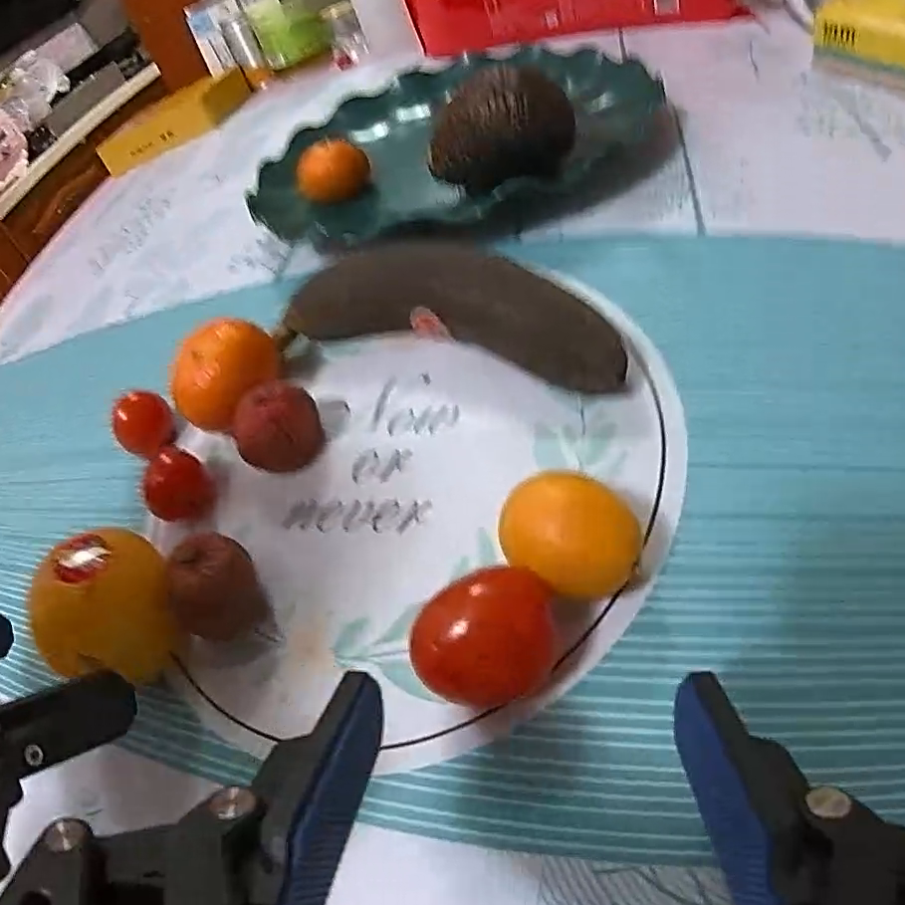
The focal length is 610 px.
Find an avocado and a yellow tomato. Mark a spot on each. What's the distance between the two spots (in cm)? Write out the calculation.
Avocado: pixel (504, 125), depth ≈ 22.1 cm
Yellow tomato: pixel (571, 533), depth ≈ 14.3 cm
Offset across the image ≈ 17.4 cm
Depth offset = 22.1 - 14.3 = 7.8 cm
Total distance = √(offset across the image² + depth offset²) = √(17.4² + 7.8²) = 19.1 cm
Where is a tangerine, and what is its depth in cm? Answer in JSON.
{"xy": [332, 168], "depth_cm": 27.3}
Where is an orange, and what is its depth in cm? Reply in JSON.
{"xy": [100, 602], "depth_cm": 14.4}
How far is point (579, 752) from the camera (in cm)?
14.3
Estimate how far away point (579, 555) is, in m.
0.142
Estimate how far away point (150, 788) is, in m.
0.157
